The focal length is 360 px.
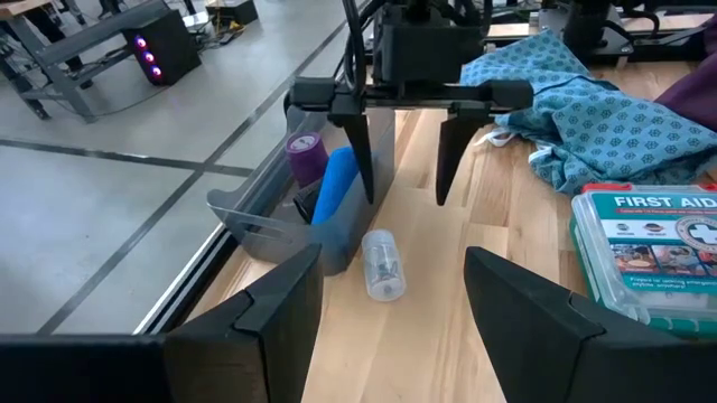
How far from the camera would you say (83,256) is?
174.0 cm

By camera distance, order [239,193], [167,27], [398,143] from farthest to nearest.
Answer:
[167,27], [398,143], [239,193]

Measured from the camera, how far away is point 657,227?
276mm

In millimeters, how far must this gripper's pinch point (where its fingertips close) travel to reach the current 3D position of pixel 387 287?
211

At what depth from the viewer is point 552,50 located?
500 millimetres

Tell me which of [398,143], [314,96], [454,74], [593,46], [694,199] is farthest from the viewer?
[593,46]

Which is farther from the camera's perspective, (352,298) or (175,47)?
(175,47)

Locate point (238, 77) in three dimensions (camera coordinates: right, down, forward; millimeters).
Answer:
(-1045, -1084, 3069)

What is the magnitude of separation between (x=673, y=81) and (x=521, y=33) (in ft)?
0.847

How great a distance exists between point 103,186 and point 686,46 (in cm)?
261.7

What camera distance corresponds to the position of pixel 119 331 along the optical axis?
54.43 inches

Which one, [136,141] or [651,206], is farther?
[136,141]

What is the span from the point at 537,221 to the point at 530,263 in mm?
55

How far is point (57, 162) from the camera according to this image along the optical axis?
8.140 feet

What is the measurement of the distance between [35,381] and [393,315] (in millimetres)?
294

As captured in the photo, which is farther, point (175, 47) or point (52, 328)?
point (175, 47)

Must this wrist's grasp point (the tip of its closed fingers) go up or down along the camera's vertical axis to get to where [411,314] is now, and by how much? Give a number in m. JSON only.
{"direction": "down", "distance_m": 0.074}

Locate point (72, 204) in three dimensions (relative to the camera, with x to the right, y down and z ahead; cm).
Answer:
(-167.9, -0.6, 208.6)

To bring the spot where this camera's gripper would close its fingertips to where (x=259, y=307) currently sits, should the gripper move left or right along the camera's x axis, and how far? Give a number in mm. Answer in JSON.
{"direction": "left", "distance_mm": 29}

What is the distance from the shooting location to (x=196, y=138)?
2423 millimetres

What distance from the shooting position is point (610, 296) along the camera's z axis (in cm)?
25.5

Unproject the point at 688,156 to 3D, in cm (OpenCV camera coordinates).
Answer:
(31.9, -4.8, 35.0)

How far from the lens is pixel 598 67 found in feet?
1.815

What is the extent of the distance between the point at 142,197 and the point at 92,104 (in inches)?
68.73

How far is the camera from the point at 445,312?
30.7 centimetres

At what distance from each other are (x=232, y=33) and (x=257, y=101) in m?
1.665

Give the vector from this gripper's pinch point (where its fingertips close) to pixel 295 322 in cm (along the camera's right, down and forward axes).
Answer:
(-2.4, 0.6, -3.4)
